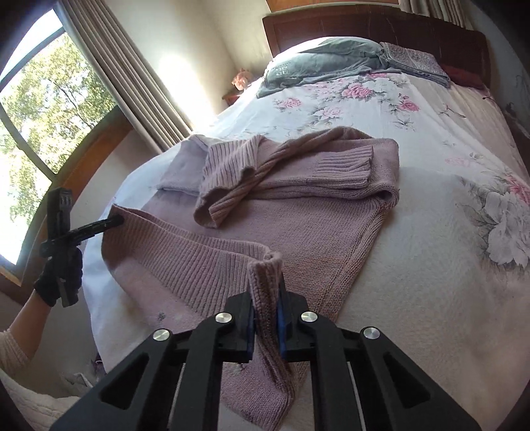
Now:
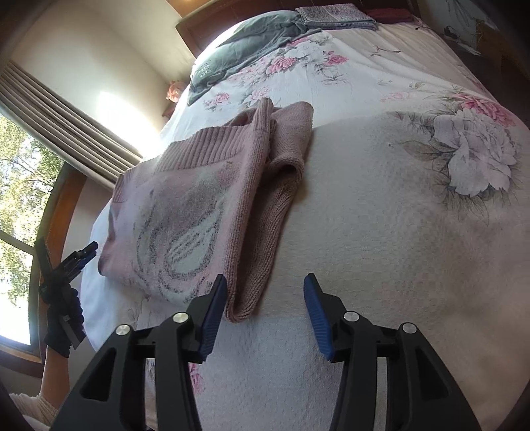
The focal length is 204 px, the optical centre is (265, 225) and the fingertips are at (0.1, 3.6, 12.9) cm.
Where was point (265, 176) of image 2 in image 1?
[365, 194]
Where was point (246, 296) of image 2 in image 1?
[333, 294]
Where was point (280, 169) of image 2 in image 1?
[377, 193]
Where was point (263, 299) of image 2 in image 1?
[347, 300]
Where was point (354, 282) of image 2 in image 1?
[423, 300]
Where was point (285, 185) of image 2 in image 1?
[380, 208]
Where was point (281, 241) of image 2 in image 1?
[371, 253]
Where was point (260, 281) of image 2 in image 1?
[349, 283]
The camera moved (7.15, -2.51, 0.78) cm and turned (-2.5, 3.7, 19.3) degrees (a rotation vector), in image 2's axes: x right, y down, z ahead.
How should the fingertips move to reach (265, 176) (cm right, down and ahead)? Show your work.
Same point in image 1: (365, 194)
Lens distortion: too large to triangulate
Depth by eye ~ 18.2 cm
Right of the camera = (x - centre x) * depth / focal length = (265 - 265) * 18.2 / 204 = 0.0 cm
Down from the camera = (y - centre y) * depth / focal length = (176 - 225) * 18.2 / 204 = -4.4 cm
Offset = (right, down, depth) - fingertips = (0.0, -4.4, 18.2) - (0.1, 3.6, 12.9) = (-0.1, -8.0, 5.3) cm
Between the fingers? no
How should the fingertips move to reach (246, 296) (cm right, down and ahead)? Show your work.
Same point in image 1: (333, 294)
Lens distortion: too large to triangulate
Depth by eye ~ 13.6 cm
Right of the camera ~ -1.3 cm
Down from the camera ~ 5.0 cm
Offset = (right, down, depth) - fingertips = (-1.3, 5.0, 13.6) - (0.1, 3.6, 12.9) = (-1.4, 1.4, 0.7) cm
Between the fingers? maybe
